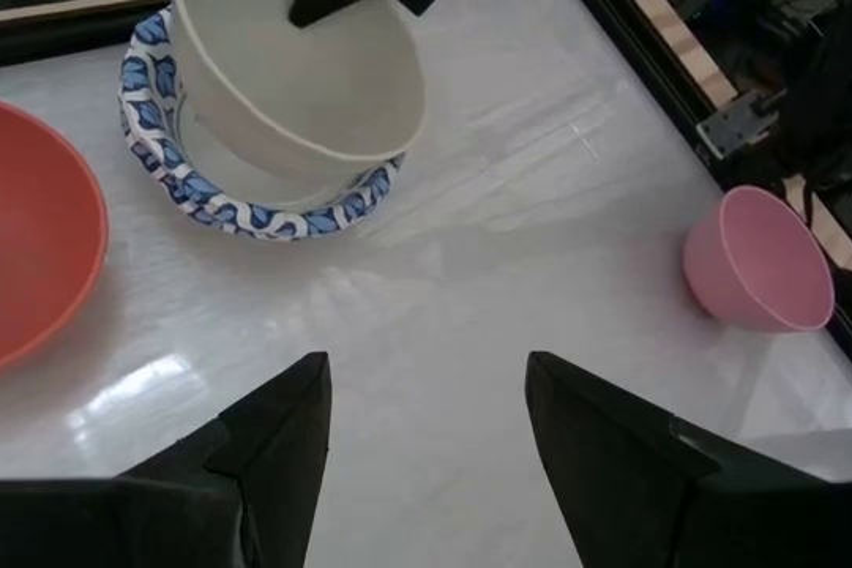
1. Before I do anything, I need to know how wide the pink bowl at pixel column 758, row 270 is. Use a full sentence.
To fit around the pink bowl at pixel column 758, row 270, the fingers should spread 14.0cm.
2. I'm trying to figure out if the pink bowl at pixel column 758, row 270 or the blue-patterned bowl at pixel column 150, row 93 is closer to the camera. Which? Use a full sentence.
Of the pink bowl at pixel column 758, row 270 and the blue-patterned bowl at pixel column 150, row 93, the lower depth value goes to the blue-patterned bowl.
